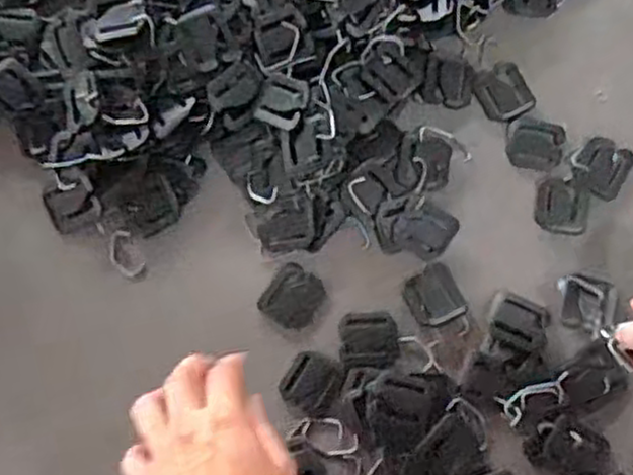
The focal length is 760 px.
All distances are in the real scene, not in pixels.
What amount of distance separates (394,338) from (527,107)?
0.617ft

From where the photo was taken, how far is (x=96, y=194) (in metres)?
0.534

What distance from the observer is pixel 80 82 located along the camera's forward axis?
1.789ft

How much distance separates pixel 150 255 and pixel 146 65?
0.128 m

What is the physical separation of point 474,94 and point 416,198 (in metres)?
0.089

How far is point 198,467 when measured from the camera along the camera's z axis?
14.65 inches

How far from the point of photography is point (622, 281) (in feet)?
1.626

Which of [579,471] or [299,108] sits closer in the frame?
[579,471]

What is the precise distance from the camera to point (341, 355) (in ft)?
1.641

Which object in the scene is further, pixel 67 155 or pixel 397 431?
pixel 67 155

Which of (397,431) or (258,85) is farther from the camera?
(258,85)

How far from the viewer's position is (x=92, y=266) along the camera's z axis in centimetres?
53.2

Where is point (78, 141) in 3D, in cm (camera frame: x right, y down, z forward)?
(-16.0, -6.5, 54.2)

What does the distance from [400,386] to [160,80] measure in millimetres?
260

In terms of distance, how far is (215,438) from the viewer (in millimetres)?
373

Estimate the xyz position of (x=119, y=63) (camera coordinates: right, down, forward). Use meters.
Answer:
(-0.132, -0.117, 0.538)

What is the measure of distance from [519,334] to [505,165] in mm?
119

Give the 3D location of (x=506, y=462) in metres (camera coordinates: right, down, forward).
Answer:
(0.121, 0.144, 0.472)

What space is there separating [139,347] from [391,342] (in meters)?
0.171

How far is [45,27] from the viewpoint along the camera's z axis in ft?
1.853

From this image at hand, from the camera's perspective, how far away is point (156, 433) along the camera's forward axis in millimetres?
404
